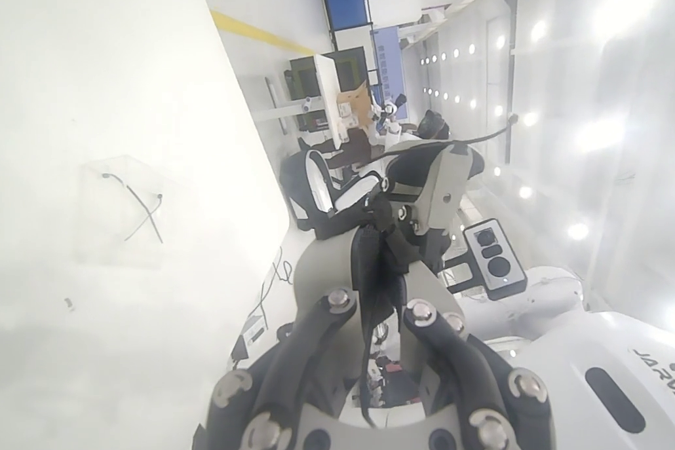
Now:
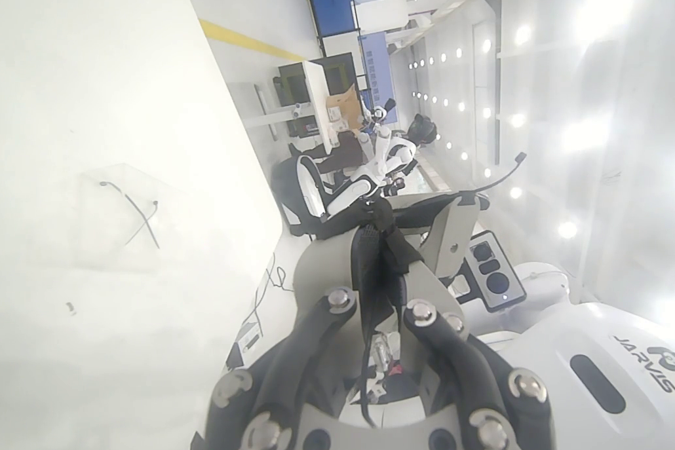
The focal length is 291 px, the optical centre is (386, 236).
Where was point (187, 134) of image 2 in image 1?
[195, 126]
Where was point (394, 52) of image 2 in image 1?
[406, 47]
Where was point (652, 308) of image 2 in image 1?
[662, 313]
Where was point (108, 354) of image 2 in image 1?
[107, 351]
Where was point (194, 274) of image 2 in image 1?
[198, 269]
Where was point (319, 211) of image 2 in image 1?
[327, 206]
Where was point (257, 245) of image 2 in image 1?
[263, 241]
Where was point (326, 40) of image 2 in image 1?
[338, 34]
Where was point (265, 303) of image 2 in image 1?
[270, 297]
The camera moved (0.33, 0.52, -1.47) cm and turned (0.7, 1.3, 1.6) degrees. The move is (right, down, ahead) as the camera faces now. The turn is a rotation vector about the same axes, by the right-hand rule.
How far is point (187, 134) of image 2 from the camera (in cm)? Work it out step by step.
In image 1: (195, 126)
Lens distortion: small
With the camera's turn undone = (195, 126) rotated by (-0.7, -1.3, -1.6) degrees = (183, 134)
Parallax in x = 183 − 187 = -4 px, too small to triangulate
Depth by eye ≈ 45.9 cm
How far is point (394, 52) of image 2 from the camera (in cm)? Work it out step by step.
In image 1: (406, 47)
Lens distortion: small
With the camera's turn undone = (406, 47) rotated by (-0.7, -1.3, -1.6) degrees = (394, 52)
Parallax in x = 394 − 394 = 0 px, too small to triangulate
Depth by eye ≈ 639.9 cm
